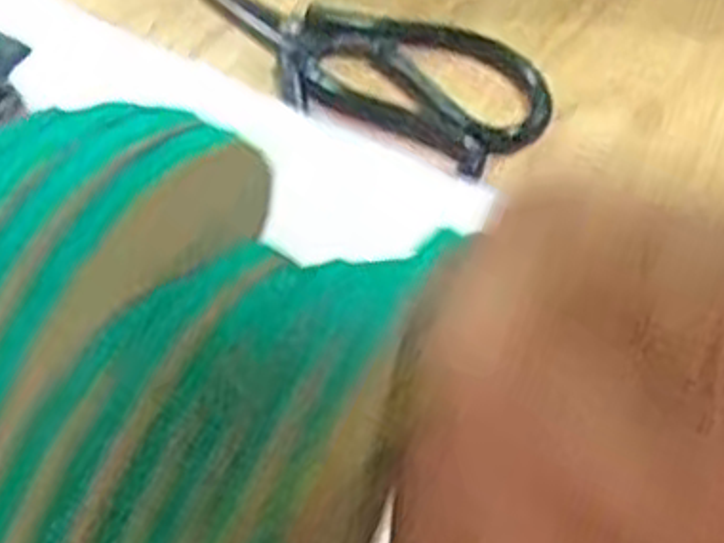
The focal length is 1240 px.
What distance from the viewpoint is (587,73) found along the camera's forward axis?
50.6cm

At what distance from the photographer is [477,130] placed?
480 mm

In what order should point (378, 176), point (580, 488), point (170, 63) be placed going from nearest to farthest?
1. point (580, 488)
2. point (378, 176)
3. point (170, 63)

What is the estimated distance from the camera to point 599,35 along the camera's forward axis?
51.2 centimetres

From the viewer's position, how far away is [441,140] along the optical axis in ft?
1.58

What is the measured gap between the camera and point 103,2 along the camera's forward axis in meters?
0.57

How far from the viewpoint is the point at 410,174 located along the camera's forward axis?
0.46 metres

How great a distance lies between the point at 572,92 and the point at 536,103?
1.7cm

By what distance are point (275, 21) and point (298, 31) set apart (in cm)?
1.7

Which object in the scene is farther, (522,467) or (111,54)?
(111,54)

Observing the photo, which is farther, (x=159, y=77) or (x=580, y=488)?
(x=159, y=77)

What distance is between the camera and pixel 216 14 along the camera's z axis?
1.800 feet

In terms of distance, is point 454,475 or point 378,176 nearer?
point 454,475

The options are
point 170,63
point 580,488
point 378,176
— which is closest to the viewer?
point 580,488

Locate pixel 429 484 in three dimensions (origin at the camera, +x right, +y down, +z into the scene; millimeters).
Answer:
(9, 28, 165)

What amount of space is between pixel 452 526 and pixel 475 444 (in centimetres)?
1.1

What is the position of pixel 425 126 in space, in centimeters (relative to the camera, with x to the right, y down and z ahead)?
(2.5, -5.7, 48.7)

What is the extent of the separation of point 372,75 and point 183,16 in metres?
0.10

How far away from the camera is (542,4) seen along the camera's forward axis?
522 millimetres

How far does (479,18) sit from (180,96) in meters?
0.13

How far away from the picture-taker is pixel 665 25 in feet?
1.67

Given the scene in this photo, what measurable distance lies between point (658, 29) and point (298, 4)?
0.15 meters

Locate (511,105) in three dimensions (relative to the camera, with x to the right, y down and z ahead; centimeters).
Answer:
(5.9, -6.5, 48.9)
